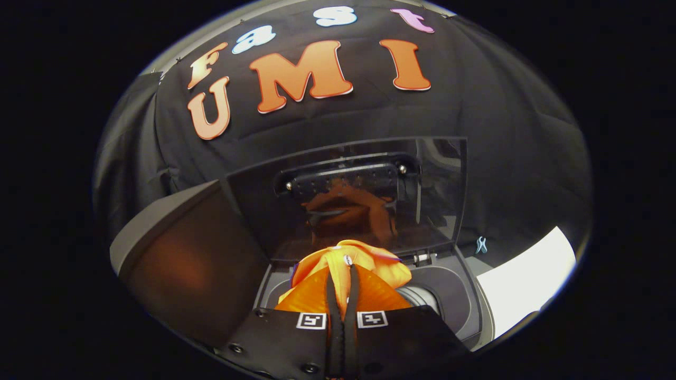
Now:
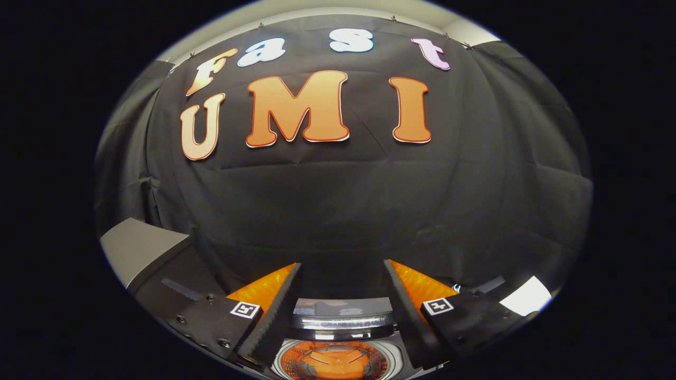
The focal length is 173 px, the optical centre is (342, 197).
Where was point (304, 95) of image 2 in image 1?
[304, 62]
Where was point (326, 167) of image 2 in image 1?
[337, 118]
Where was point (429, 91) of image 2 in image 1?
[419, 48]
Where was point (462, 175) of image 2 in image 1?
[468, 119]
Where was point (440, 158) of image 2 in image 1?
[443, 103]
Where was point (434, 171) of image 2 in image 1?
[440, 115]
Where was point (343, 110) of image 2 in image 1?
[343, 69]
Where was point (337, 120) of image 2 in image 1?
[339, 77]
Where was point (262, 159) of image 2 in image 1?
[276, 121]
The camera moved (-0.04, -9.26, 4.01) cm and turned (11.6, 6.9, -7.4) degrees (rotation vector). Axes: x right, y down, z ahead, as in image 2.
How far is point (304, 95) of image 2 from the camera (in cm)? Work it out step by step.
In image 1: (304, 62)
Lens distortion: too large to triangulate
Estimated depth ≈ 49.3 cm
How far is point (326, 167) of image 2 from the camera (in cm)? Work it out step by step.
In image 1: (337, 118)
Lens distortion: too large to triangulate
Estimated depth ≈ 57.7 cm
